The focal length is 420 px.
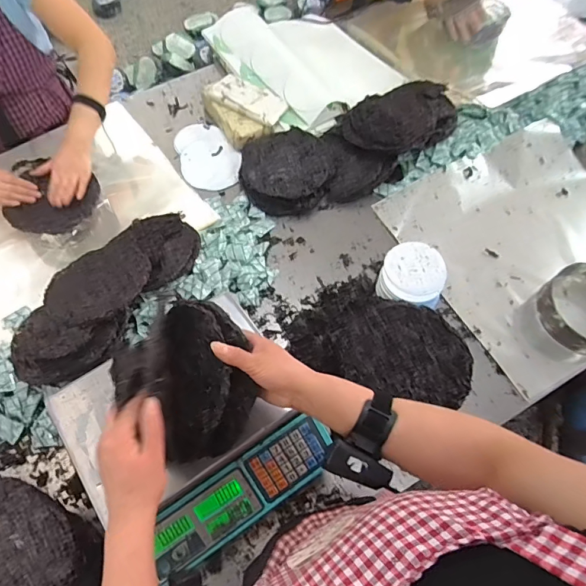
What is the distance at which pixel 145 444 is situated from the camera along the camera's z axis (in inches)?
15.65

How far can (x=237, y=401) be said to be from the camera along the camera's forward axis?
48.5 cm

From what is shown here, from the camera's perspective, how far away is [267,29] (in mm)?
1188

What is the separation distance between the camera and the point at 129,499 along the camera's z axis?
371mm

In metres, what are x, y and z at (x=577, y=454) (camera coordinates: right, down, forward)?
(0.629, 0.360, 0.950)

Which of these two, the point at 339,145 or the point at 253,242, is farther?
the point at 339,145

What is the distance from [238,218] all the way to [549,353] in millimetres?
698

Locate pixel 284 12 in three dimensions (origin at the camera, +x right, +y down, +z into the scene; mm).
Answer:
(-55, -1510, 2417)

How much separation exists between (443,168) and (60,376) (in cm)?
93.0

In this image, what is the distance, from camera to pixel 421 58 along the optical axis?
136.4 cm

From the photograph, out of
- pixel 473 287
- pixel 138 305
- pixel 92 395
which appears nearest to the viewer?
pixel 92 395

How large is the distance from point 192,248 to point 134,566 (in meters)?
0.591

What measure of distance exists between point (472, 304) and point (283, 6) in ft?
7.360

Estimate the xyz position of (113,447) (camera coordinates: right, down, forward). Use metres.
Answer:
(-0.176, 0.152, 0.392)

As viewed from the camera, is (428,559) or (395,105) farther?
(395,105)

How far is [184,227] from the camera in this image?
2.931 feet

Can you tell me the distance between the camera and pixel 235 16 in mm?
1213

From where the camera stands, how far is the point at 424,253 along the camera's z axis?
2.912 ft

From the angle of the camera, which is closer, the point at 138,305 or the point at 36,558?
the point at 36,558

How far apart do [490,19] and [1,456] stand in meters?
1.554

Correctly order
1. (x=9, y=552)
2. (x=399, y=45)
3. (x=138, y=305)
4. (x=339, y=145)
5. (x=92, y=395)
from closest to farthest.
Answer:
(x=9, y=552), (x=92, y=395), (x=138, y=305), (x=339, y=145), (x=399, y=45)

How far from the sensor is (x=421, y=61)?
53.80 inches

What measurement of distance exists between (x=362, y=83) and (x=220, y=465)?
995 millimetres
